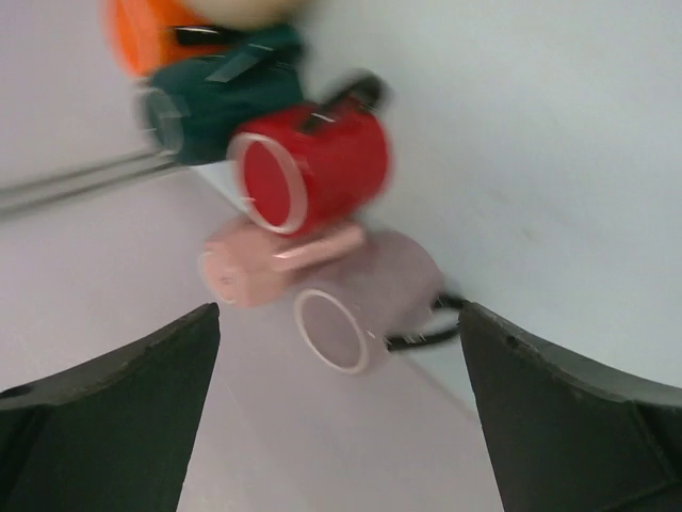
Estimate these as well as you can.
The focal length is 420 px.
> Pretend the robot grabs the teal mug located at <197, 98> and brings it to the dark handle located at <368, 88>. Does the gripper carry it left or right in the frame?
Right
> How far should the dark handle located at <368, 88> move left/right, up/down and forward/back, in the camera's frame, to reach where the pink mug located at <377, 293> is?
Right: 0.7cm, down: 14.6cm, forward: 0.1cm
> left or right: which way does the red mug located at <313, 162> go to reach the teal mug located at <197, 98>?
Left
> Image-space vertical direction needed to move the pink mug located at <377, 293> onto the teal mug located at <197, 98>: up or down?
Up
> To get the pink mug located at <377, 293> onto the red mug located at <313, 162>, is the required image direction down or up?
Up
